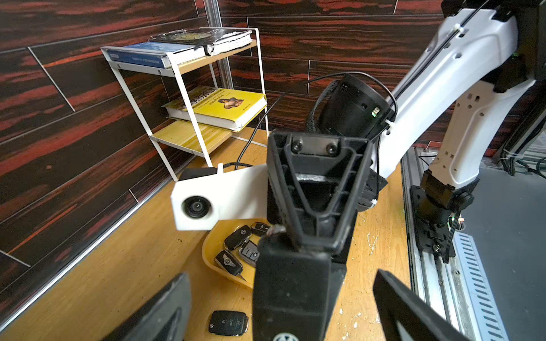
**Question:** How far away from the viewer does the white rack located at [191, 119] sit? Use a full sentence.
**Answer:** The range from the camera to the white rack located at [191, 119] is 38.8 centimetres.

**Question:** Relative to the gripper's current aim, how far over and up or down is the white rack located at [191, 119]? Use a full sentence.
**Answer:** Centering the claw on the white rack located at [191, 119] means moving it 17.9 centimetres to the left and 0.3 centimetres up.

